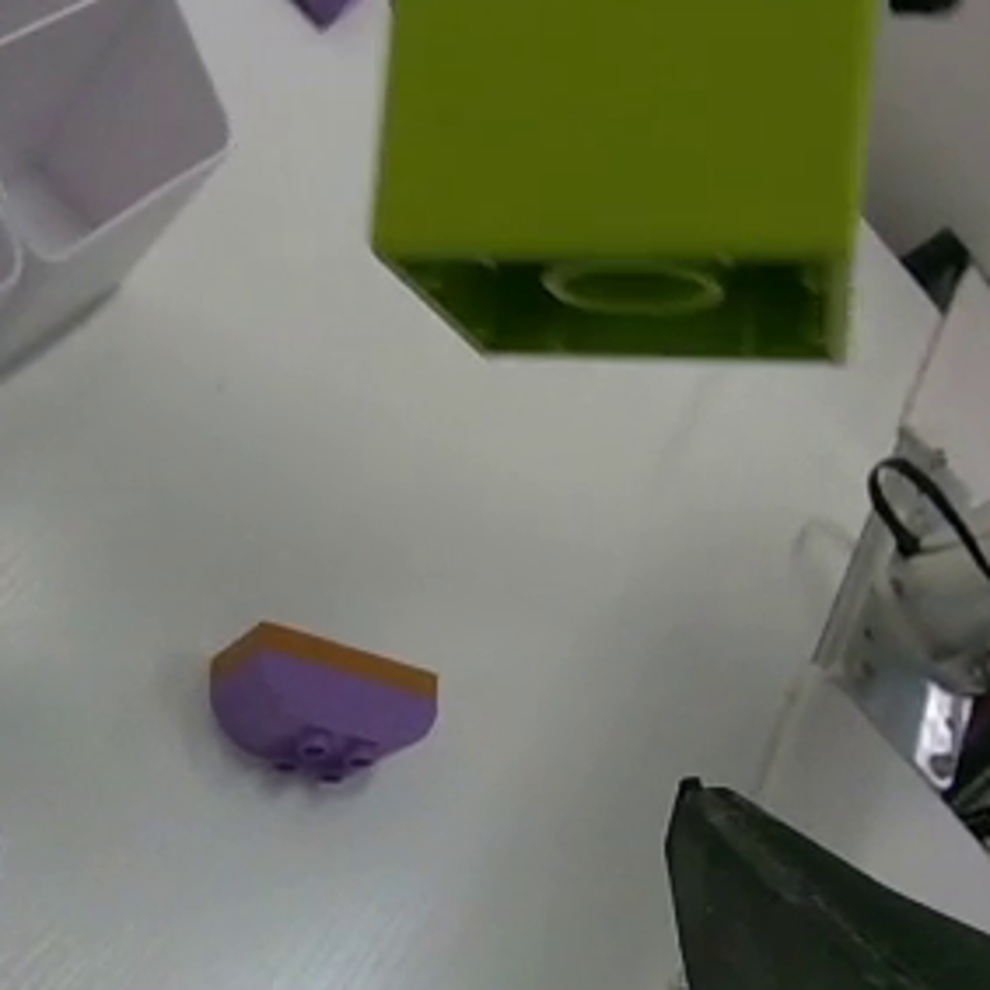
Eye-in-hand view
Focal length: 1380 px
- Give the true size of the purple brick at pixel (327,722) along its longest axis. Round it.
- 6 cm
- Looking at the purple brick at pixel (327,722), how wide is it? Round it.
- 3 cm
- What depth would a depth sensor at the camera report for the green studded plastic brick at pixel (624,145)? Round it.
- 9 cm
